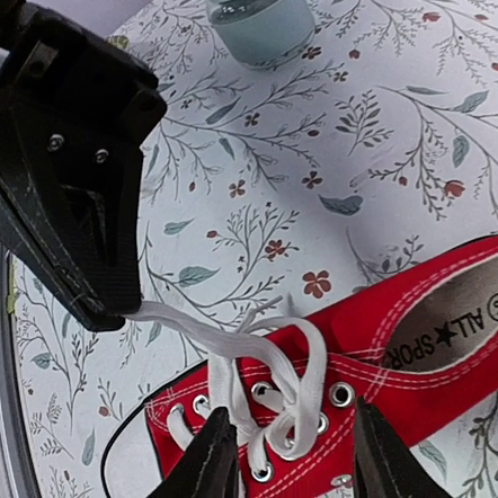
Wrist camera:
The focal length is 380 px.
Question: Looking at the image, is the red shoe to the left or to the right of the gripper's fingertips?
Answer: right

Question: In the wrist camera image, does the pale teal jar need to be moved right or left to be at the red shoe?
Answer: right

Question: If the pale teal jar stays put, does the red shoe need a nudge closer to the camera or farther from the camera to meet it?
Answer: farther

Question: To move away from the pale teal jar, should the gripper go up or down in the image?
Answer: down

